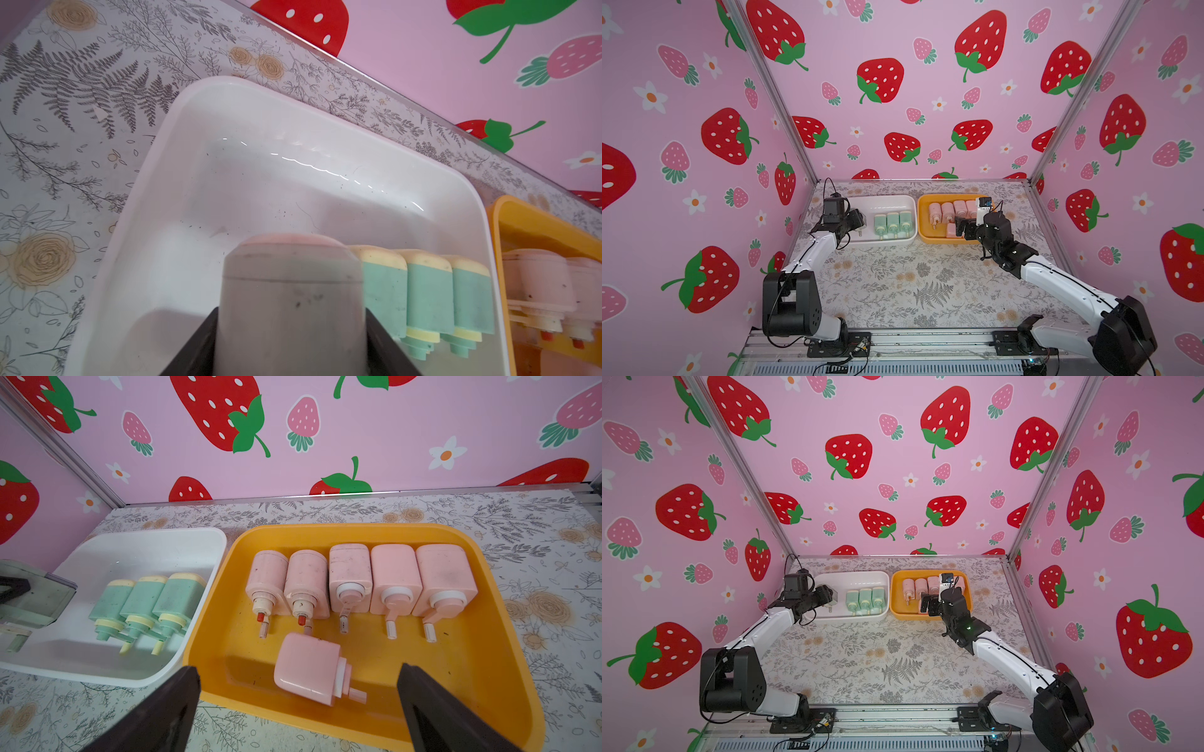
lateral correction for the loose pink sharpener near <309, 662> - Right.
depth reading for the loose pink sharpener near <309, 662> - 21.5 centimetres.
